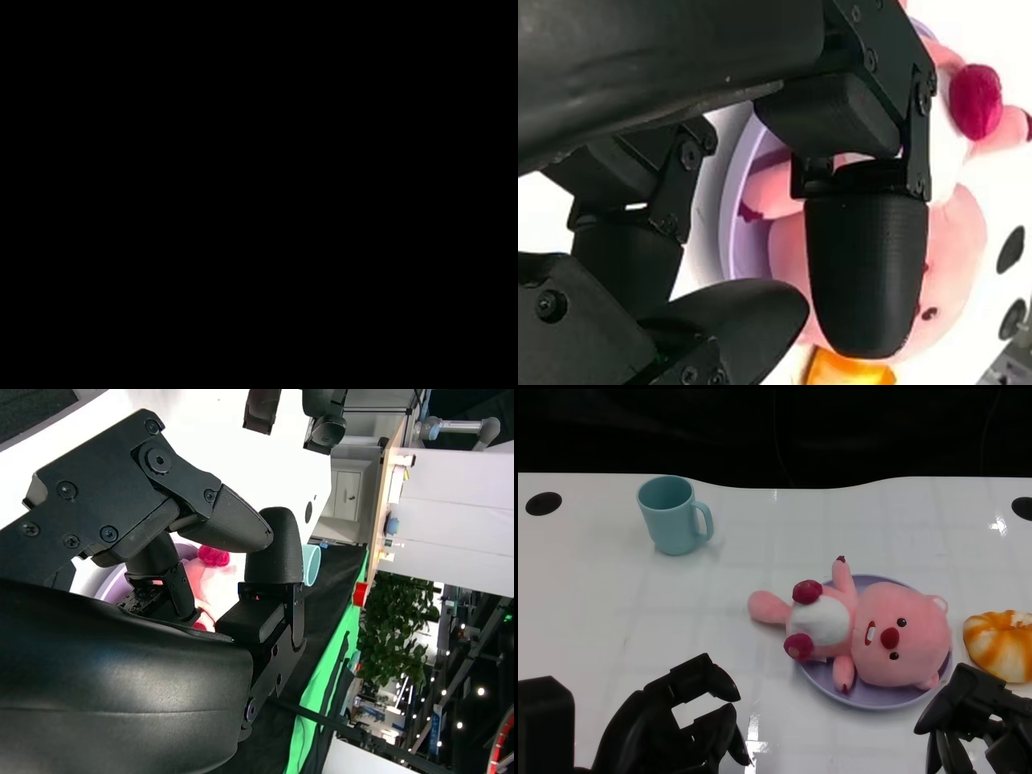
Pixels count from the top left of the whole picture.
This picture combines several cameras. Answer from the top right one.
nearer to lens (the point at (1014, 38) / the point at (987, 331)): point at (1014, 38)
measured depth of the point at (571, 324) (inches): 3.4
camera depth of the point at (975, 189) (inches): 23.3
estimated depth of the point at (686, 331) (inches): 4.2
